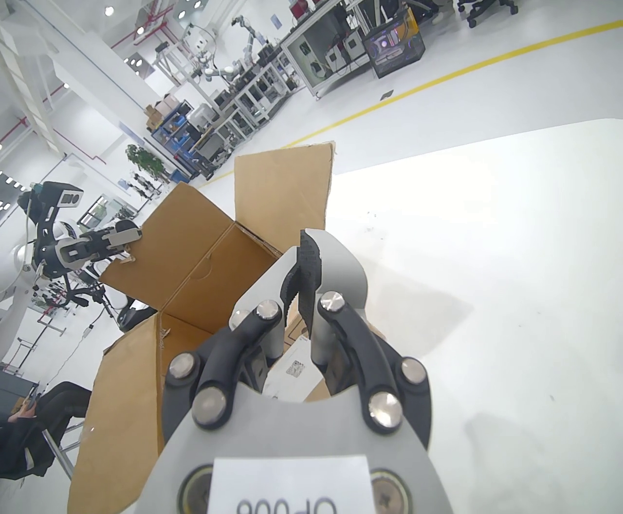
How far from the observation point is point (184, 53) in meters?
4.210

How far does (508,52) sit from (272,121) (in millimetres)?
3622

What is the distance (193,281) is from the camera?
466mm

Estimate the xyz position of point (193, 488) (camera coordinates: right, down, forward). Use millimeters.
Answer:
(-22, 48, 42)

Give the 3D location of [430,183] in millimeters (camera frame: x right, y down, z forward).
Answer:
(227, -114, 409)

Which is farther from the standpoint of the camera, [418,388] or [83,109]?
[83,109]

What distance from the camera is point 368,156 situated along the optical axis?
172.4cm

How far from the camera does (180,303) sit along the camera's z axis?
0.465 meters

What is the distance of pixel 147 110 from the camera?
4226 mm

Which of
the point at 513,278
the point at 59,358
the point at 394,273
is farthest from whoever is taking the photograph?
the point at 59,358

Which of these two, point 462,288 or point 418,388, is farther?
point 462,288

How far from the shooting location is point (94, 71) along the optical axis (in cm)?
371.8

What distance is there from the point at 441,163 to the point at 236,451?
498 millimetres

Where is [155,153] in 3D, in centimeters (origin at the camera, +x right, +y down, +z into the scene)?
(-295.1, -187.3, 455.4)

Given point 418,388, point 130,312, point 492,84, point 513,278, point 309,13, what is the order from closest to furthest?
1. point 418,388
2. point 513,278
3. point 492,84
4. point 130,312
5. point 309,13

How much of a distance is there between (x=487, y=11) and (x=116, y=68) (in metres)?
5.608

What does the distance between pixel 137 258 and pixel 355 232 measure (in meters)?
0.407

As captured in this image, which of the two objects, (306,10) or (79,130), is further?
(79,130)

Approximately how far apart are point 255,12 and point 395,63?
3.513 metres

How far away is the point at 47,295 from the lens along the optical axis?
372.3 centimetres

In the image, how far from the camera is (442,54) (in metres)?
1.908

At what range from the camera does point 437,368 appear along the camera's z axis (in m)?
0.251

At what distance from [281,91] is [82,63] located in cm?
338.9
